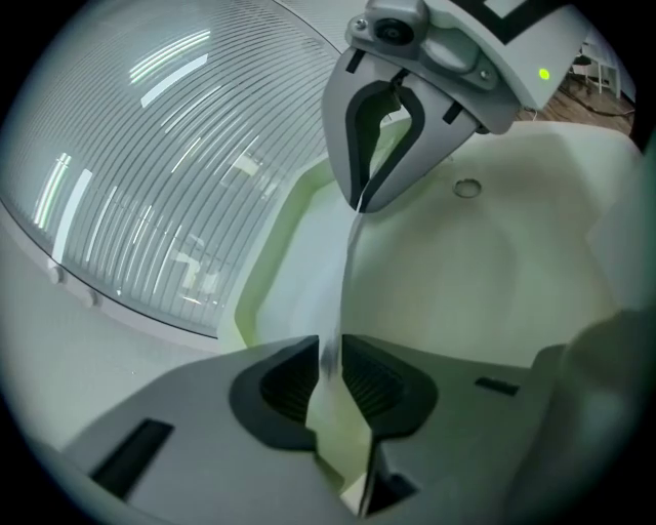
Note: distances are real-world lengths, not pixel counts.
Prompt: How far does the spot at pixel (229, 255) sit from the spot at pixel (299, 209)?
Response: 16.7 centimeters

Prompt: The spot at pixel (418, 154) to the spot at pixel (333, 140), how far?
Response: 6.0 centimeters

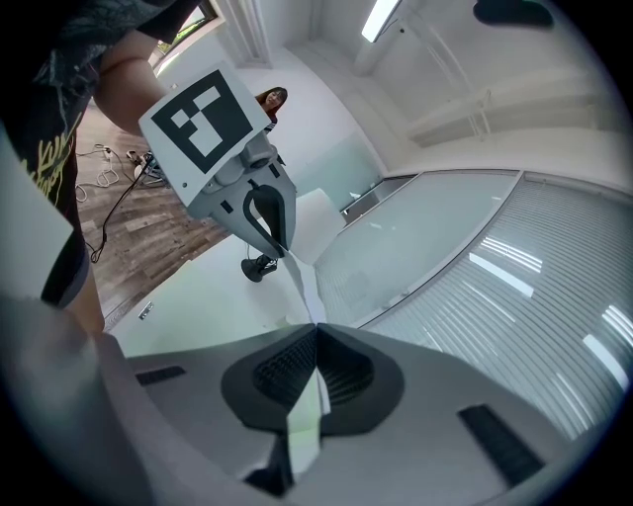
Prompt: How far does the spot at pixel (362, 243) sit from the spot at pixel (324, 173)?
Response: 127.9 centimeters

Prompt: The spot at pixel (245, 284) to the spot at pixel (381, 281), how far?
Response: 54.0 centimeters

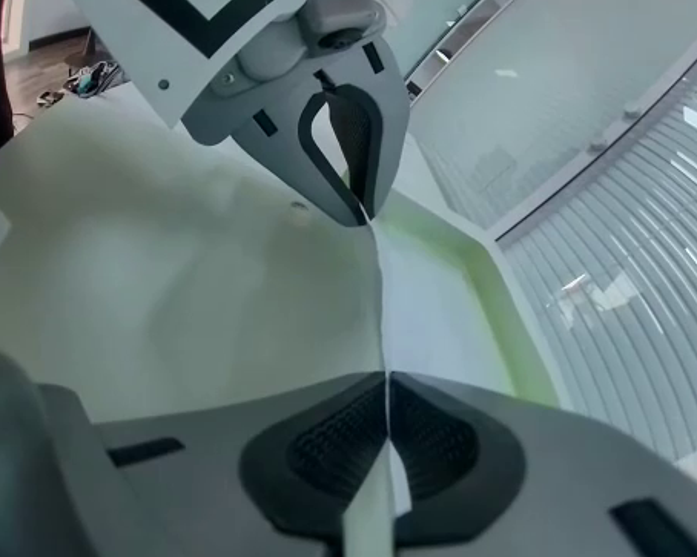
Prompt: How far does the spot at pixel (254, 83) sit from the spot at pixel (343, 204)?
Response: 8.4 centimeters

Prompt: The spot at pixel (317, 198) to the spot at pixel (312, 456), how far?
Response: 12.6 centimeters

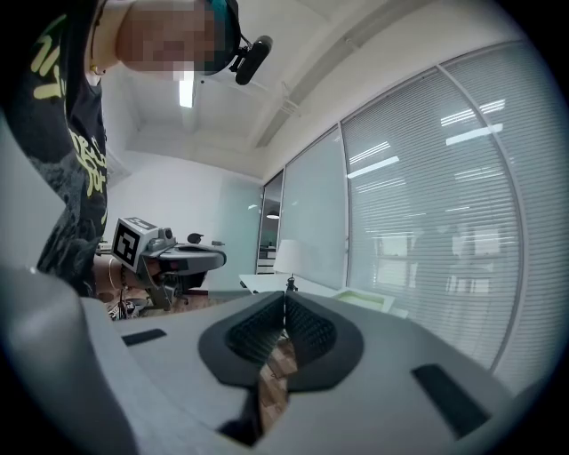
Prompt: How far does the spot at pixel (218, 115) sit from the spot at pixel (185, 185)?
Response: 133.4 centimeters

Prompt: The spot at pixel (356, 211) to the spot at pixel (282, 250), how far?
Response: 54.4 centimeters

